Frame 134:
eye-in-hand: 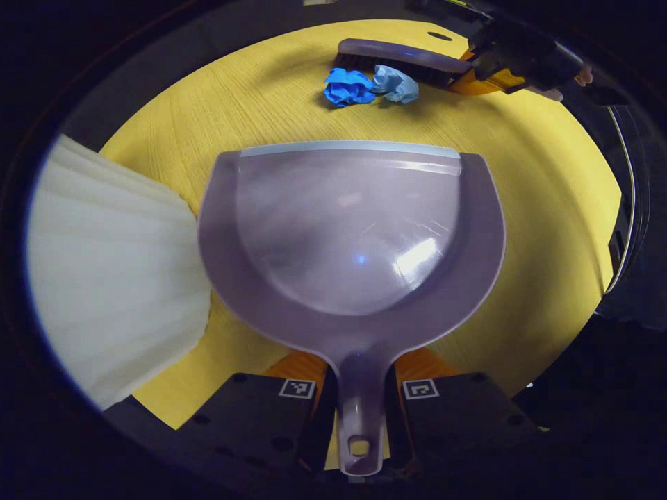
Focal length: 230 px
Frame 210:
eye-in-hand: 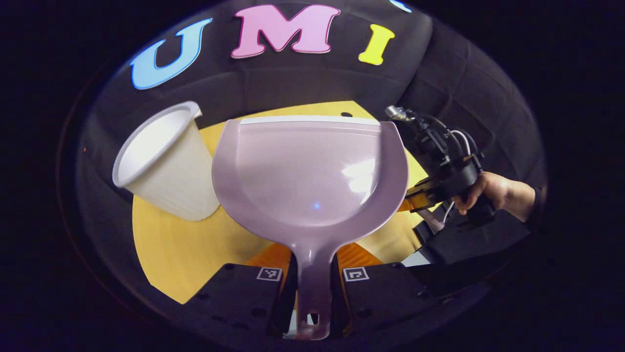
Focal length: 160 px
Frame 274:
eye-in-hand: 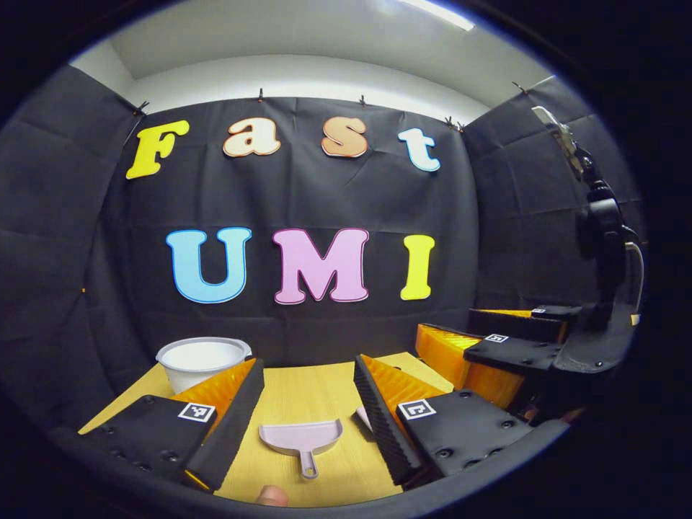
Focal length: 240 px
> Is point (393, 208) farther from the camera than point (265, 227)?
yes
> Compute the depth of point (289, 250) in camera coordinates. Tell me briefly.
About 25 inches.
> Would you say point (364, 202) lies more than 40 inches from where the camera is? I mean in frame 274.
no
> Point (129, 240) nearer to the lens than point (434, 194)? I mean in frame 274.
yes
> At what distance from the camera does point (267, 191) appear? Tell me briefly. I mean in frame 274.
Close to 24 inches.
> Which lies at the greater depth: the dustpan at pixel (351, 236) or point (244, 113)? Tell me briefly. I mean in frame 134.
It's point (244, 113).
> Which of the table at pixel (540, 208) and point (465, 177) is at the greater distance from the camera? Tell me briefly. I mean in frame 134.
That would be the table at pixel (540, 208).
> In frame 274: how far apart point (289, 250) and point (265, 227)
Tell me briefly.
Somewhere around 4 inches.
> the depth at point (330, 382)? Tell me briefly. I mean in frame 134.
4 inches.
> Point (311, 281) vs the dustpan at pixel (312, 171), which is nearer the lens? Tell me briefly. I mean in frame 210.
Should be point (311, 281).
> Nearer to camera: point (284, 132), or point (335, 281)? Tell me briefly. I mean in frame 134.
Point (335, 281) is closer to the camera.
